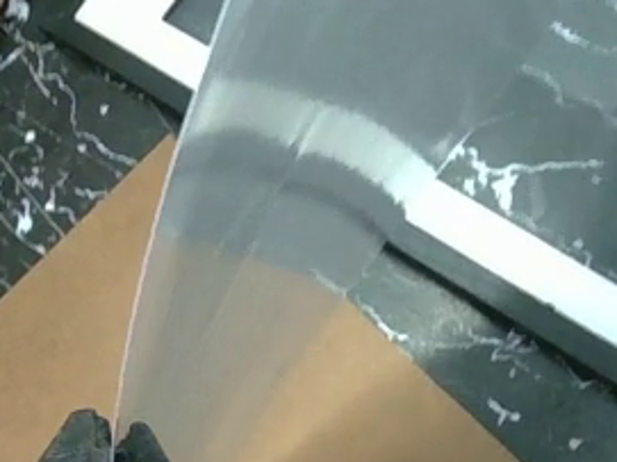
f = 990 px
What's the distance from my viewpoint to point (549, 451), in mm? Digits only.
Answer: 484
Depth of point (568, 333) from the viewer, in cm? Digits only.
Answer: 49.4
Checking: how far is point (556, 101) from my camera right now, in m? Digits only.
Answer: 0.543
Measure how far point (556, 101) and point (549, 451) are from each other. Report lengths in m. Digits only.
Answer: 0.180
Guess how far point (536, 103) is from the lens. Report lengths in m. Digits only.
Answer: 0.544
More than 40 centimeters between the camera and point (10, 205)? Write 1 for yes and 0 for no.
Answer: 1
